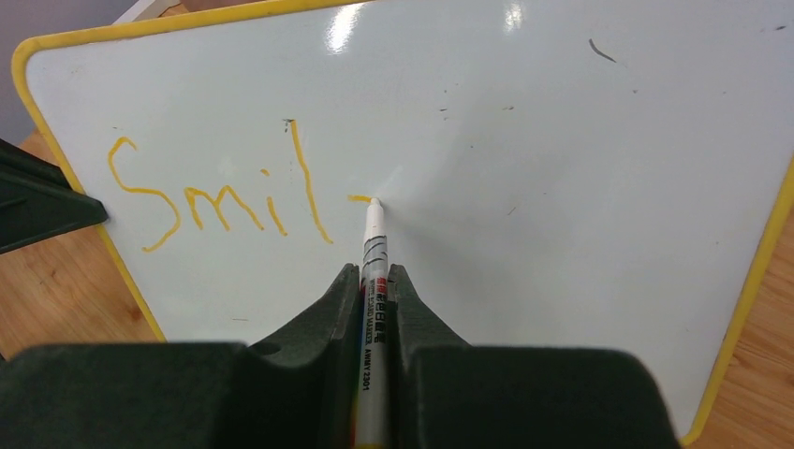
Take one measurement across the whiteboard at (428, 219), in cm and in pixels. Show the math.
True size: about 32.8 cm
Opposite edges: (110, 219), (767, 219)
Size in the image = 767 - 110 = 657 px
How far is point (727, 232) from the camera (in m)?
0.178
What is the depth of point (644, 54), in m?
0.151
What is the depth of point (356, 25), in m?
0.160
